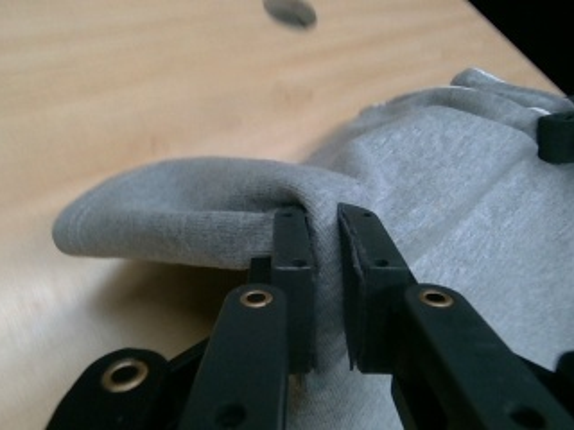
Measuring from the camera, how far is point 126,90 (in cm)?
24.5

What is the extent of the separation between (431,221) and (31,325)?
171mm

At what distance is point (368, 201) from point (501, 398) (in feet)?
0.24

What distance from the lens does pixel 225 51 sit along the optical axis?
0.29m

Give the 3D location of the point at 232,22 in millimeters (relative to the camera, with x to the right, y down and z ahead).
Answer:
(-44, -154, 309)

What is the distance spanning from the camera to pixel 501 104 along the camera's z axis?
0.607ft

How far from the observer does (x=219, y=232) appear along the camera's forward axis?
10.1 cm

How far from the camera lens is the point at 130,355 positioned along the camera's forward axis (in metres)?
0.06

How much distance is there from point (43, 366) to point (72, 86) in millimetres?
161

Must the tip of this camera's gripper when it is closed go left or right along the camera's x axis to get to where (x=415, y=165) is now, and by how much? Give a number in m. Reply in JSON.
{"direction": "right", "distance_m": 0.040}

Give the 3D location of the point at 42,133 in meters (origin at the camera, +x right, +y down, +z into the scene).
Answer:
(-0.135, -0.045, 0.213)

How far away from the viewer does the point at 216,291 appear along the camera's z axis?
20.0 cm

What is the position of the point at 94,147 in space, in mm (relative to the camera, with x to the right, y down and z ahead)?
(-109, -38, 218)

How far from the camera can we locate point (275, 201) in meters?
0.11

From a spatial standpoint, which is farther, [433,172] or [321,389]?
[433,172]

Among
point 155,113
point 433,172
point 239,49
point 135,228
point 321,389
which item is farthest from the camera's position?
point 239,49

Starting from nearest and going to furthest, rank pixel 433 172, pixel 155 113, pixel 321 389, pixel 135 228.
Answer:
pixel 321 389, pixel 135 228, pixel 433 172, pixel 155 113

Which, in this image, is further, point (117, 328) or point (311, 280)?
point (117, 328)

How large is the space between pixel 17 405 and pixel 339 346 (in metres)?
0.14

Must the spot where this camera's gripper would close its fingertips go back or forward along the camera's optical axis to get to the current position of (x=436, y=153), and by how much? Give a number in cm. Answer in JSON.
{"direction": "forward", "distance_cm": 4.1}

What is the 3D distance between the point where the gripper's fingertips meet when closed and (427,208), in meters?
0.05

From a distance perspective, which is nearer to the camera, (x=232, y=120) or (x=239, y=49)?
(x=232, y=120)

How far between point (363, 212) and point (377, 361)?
36 mm

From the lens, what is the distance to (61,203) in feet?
0.65

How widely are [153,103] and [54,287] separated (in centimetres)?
12.7

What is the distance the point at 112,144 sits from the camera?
0.730ft

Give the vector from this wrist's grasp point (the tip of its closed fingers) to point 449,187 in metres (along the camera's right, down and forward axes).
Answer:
(0.053, -0.018, 0.034)
